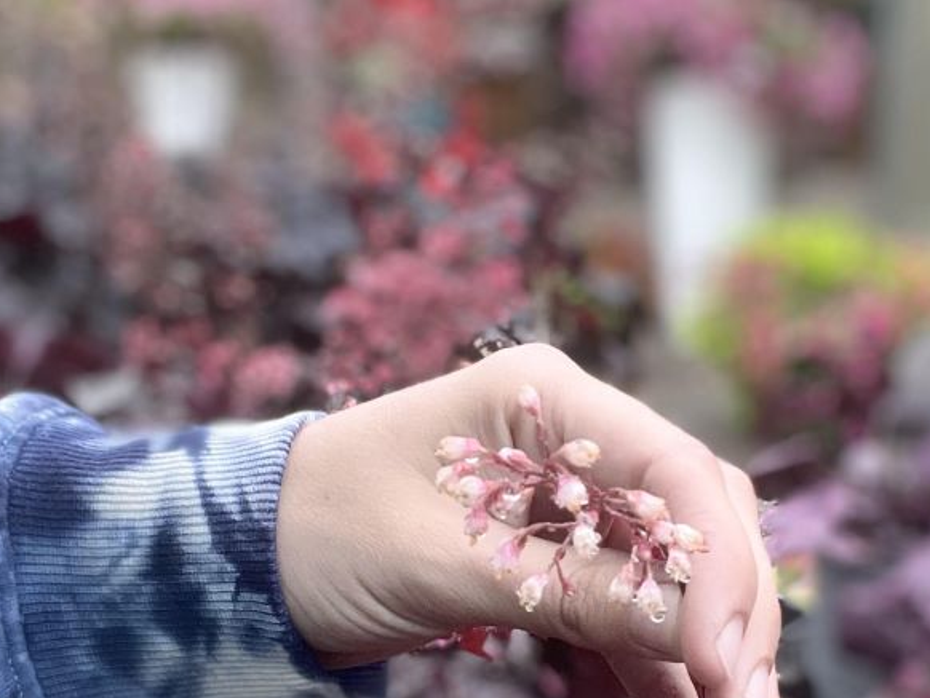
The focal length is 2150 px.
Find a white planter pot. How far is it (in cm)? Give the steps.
Pixel: (699, 184)
Endpoints: (679, 337), (711, 79)
Size in pixels = sqrt((711 - 679)^2 + (337 - 79)^2) = 260 px
Physical size ≈ 38.0 cm
Distance from the camera = focal length * physical size / size in pixels = 2150 * 38.0 / 260 = 314.2 cm
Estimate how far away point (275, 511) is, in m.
0.716
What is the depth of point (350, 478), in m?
0.709
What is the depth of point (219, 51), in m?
2.866
